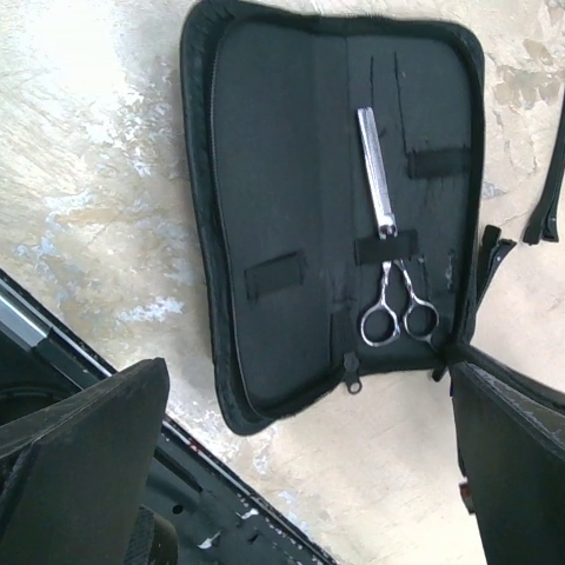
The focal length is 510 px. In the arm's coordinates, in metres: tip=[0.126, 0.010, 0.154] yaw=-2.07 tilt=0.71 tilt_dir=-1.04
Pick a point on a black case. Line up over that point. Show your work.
Black case: pixel (299, 177)
Going straight down, the gripper lands at: (218, 279)
Error right in the image ~ 0.051 m
Error up in the image ~ 0.050 m
Image right, in the arm's axes = (cos(yaw), sin(yaw)) = (cos(-2.07), sin(-2.07)) = (-0.479, -0.878)
Image up, in the arm's axes = (-sin(yaw), cos(yaw)) = (0.878, -0.479)
Move = error right * image right + error up * image up = 0.051 * (-0.479, -0.878) + 0.050 * (0.878, -0.479) = (0.019, -0.069) m
Goal = tip + move = (0.126, 0.010) + (0.019, -0.069) = (0.145, -0.059) m
Length of the move = sqrt(0.019**2 + (-0.069)**2) = 0.072 m
Lined up already (within 0.02 m)? 0.072 >= 0.02, so no
